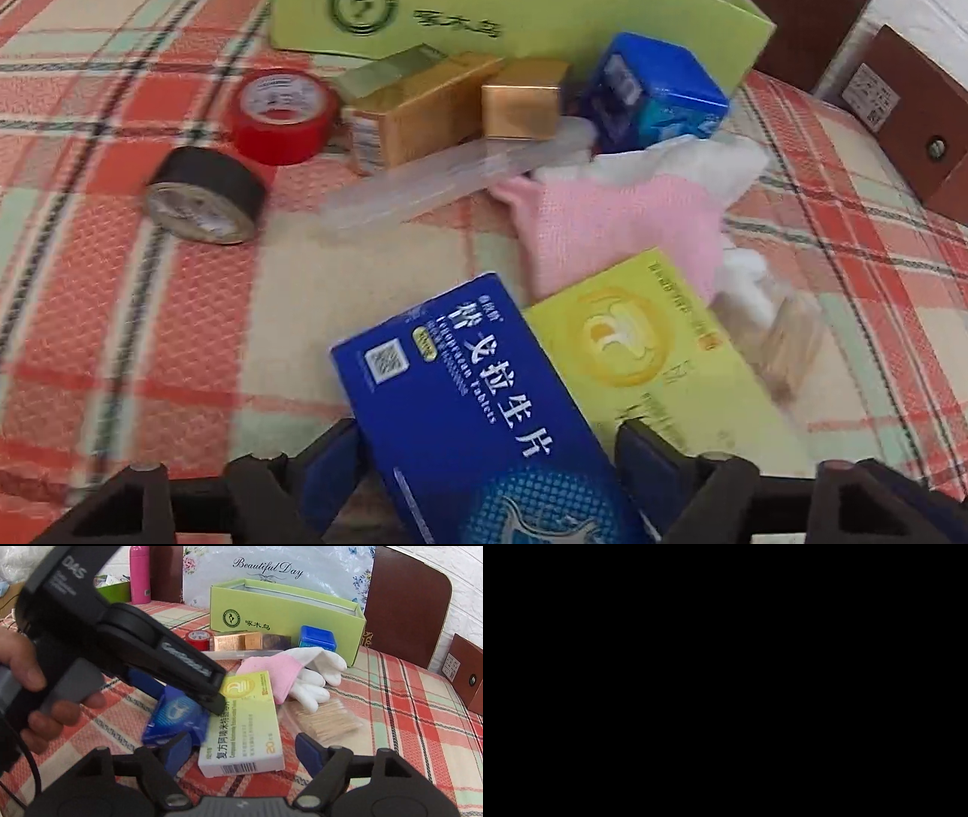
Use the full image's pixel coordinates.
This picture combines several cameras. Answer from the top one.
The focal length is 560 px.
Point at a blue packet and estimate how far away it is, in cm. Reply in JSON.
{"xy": [473, 410], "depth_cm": 14.0}
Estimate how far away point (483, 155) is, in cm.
22.2
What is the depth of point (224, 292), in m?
0.176
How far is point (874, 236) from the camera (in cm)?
34.0
